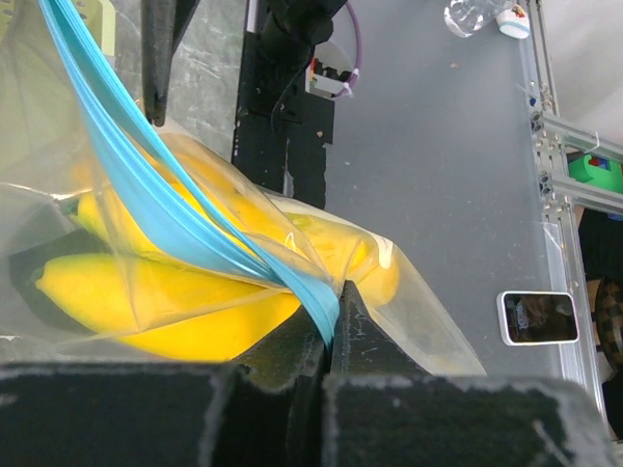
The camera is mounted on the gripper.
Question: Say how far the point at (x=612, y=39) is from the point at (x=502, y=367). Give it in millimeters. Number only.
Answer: 1081

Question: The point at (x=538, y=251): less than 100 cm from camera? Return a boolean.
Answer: true

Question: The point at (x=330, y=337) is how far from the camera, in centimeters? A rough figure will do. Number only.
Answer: 10

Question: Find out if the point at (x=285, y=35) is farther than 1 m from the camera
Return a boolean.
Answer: false

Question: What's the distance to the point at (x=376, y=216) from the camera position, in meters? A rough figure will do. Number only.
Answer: 0.58

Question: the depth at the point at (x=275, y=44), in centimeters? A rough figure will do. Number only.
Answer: 54

